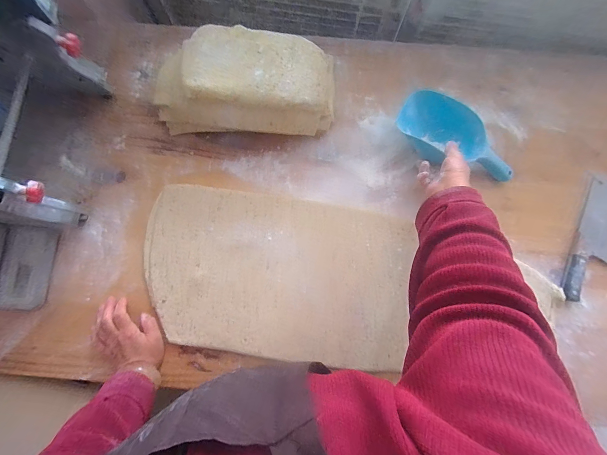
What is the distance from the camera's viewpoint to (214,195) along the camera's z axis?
56.4 centimetres

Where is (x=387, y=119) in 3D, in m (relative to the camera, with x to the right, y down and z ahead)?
(0.189, -0.243, 0.604)

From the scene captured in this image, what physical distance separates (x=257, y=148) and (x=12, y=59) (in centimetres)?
44.2

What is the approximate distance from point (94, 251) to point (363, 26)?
0.849 metres

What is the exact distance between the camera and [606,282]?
536 millimetres

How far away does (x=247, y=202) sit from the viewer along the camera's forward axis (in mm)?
561

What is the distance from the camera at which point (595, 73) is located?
643 mm

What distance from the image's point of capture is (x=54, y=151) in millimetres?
562

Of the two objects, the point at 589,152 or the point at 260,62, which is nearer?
the point at 260,62

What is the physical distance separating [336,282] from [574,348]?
0.479m

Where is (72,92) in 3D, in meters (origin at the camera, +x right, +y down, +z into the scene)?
(-0.484, -0.285, 0.562)

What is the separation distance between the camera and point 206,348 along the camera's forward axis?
0.514m

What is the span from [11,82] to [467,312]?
78.5cm

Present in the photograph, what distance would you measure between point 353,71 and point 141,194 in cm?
55.9

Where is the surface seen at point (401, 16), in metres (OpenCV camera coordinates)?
(0.239, -0.516, 0.656)

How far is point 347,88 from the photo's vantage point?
0.624 m

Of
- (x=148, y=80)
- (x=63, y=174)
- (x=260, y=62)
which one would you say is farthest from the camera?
(x=148, y=80)

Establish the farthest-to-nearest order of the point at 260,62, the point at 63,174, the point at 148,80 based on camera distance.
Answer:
the point at 148,80 > the point at 63,174 > the point at 260,62

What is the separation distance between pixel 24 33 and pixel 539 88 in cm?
107.7

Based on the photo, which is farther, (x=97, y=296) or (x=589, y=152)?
(x=589, y=152)

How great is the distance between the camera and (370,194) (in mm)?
563

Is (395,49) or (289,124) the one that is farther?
(395,49)

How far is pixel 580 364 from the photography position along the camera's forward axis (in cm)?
51.5
